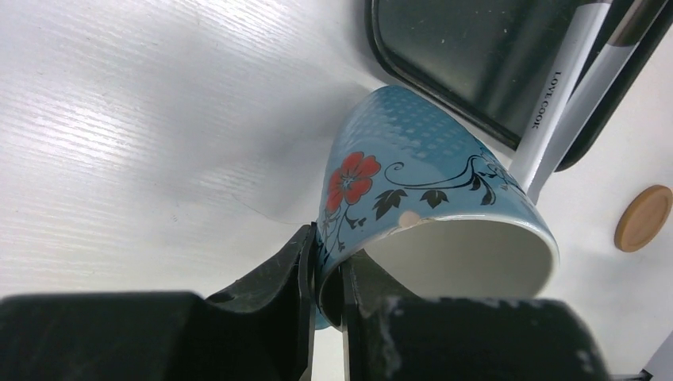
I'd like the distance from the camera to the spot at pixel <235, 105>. 18.9 cm.
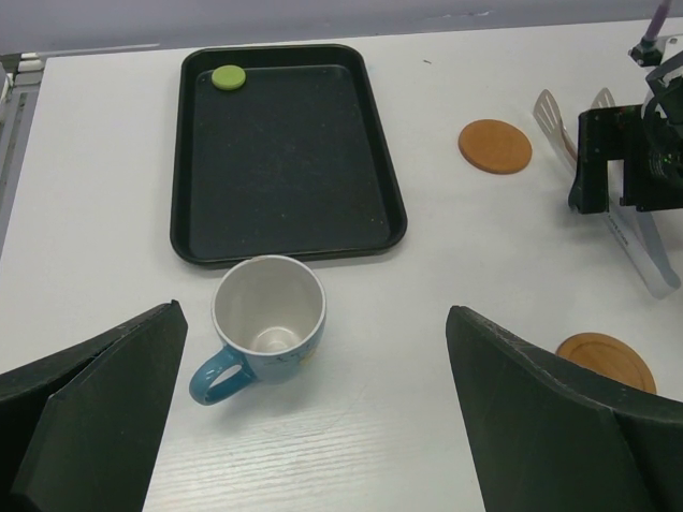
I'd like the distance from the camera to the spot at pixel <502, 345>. 10.7 cm.
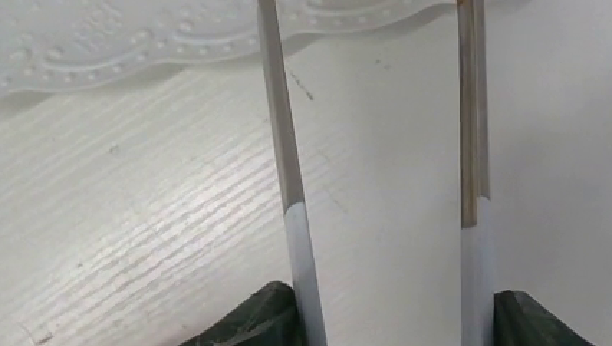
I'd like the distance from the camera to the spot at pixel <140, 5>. 26.6 cm.
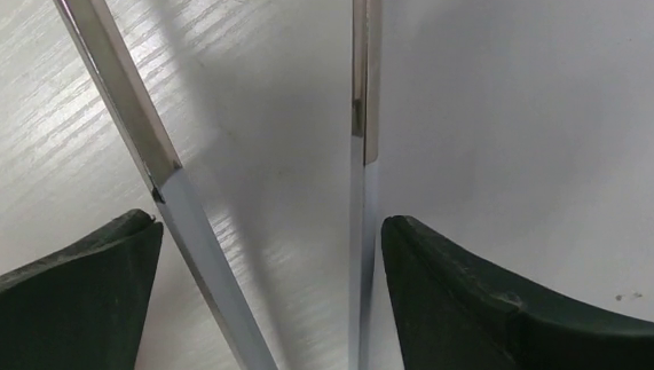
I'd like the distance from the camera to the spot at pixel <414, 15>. 14.0 cm.
